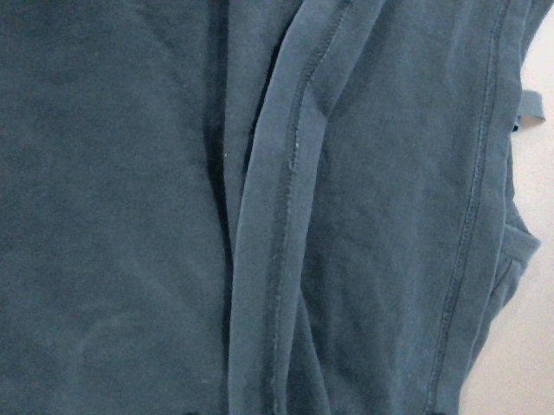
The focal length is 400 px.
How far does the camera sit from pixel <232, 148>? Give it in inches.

7.5 in

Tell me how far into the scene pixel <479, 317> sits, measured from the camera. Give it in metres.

0.215 m

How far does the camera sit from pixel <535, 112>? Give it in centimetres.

24.0 cm

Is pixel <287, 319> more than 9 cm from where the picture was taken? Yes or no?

Yes

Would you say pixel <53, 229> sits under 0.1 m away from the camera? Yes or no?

No

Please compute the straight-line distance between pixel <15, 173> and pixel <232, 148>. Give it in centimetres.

9.6 cm

